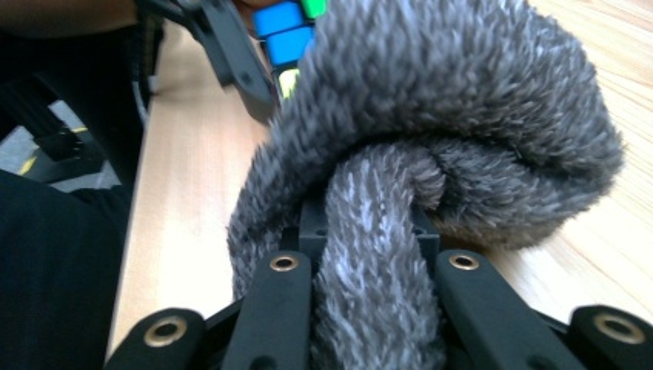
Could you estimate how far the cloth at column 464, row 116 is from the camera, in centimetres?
Approximately 7.7 cm.
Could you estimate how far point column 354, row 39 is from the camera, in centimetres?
Approximately 6.7 cm.
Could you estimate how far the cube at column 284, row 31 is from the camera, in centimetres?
Approximately 14.6 cm.
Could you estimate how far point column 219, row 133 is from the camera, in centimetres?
Approximately 25.3 cm.
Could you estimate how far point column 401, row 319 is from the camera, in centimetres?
Approximately 6.1 cm.
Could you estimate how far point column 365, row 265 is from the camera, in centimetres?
Approximately 6.7 cm.
